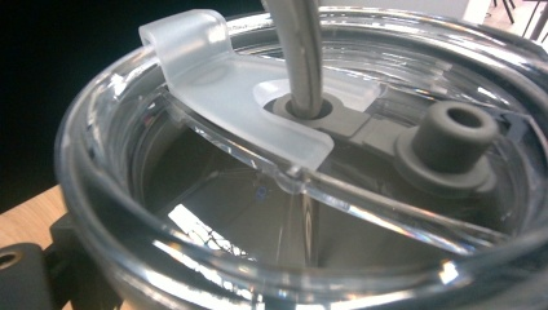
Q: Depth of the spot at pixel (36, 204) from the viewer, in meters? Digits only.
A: 0.419
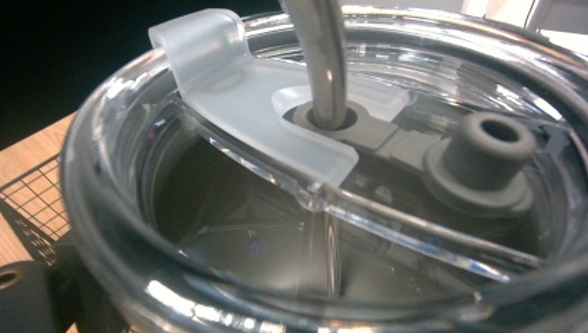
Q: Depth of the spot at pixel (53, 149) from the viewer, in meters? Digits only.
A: 0.386
